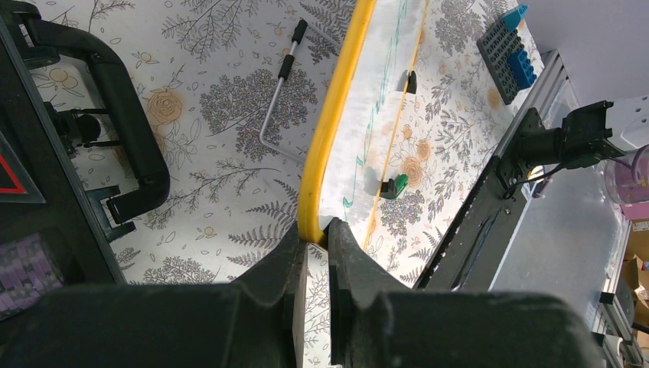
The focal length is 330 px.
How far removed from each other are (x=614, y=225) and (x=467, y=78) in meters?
0.692

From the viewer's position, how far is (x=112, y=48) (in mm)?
265

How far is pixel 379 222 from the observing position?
1.350 feet

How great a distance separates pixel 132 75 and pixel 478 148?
0.498 meters

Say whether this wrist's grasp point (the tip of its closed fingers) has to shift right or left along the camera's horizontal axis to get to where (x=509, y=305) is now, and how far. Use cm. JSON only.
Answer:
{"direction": "right", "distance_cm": 2.1}

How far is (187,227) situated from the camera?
0.287 metres

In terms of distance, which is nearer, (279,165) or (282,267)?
(282,267)

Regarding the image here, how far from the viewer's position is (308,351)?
344mm

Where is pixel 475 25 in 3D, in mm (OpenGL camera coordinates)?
(260, 281, -567)

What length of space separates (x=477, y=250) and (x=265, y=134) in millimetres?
385

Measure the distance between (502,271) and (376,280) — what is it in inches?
22.25

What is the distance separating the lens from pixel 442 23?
515 mm

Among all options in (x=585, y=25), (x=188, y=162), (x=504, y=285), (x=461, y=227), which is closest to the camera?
(x=188, y=162)

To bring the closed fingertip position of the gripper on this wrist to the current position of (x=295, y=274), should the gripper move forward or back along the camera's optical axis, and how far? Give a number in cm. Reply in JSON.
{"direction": "back", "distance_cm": 6.4}

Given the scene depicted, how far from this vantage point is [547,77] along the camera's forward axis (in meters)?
0.710

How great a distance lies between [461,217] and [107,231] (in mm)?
458

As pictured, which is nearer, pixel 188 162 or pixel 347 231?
pixel 347 231

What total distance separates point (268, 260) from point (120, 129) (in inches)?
8.48

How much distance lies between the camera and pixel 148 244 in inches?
10.63

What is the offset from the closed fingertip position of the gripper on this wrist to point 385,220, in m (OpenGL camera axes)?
(0.077, -0.023, -0.268)

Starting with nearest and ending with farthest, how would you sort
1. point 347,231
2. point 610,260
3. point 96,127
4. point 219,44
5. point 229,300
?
point 229,300 < point 347,231 < point 96,127 < point 219,44 < point 610,260

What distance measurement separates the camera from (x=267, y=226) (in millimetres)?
329

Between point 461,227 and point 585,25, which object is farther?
point 585,25

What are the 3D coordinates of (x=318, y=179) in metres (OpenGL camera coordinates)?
(-0.002, 0.003, -0.107)

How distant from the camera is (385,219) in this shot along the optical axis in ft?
1.369

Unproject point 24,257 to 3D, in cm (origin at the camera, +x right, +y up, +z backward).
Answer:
(-17.1, -3.9, -18.4)

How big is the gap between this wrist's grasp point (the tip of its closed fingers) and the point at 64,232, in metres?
0.166
